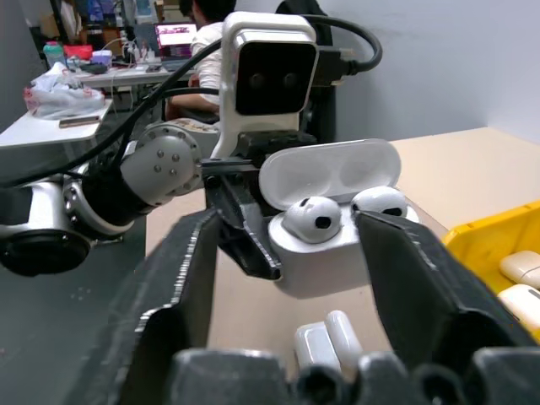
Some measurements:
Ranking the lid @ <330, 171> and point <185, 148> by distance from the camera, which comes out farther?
Point <185, 148> is the farther one.
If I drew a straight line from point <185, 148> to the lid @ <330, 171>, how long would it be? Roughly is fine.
About 14cm.
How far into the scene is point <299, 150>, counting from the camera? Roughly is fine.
13cm or so.
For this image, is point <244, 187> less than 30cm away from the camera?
yes
